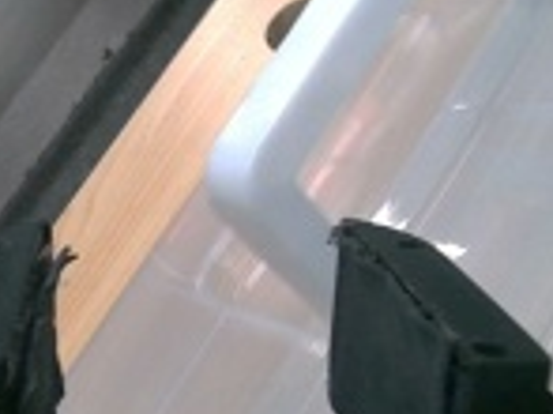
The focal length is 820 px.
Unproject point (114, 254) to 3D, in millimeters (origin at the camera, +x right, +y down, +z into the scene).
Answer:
(-101, 29, 500)

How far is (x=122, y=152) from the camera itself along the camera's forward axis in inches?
21.52

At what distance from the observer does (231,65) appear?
551 mm

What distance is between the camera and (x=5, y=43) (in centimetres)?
180.2

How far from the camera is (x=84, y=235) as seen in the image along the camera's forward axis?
0.517 metres

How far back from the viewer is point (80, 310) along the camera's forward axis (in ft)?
1.582

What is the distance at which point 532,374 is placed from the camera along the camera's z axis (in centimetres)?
7.7

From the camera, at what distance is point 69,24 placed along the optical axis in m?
1.733

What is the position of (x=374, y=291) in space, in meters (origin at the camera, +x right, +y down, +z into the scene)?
(0.010, 0.010, 0.096)

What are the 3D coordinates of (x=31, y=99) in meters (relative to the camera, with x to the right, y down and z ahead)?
(-0.508, -0.225, 1.643)

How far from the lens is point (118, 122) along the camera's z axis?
58.92 inches

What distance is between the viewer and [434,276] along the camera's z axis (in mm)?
93
